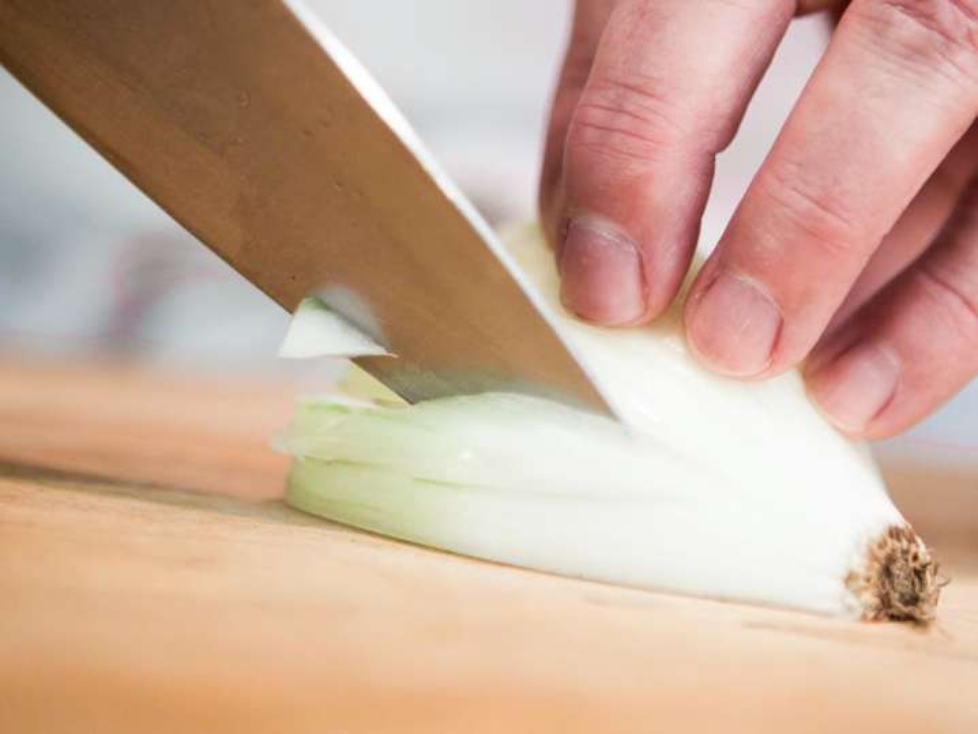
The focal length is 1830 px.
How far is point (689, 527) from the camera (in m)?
0.236
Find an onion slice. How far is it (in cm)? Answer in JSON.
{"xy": [627, 478], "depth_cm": 23.8}
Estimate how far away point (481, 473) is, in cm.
24.1
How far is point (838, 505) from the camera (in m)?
0.241
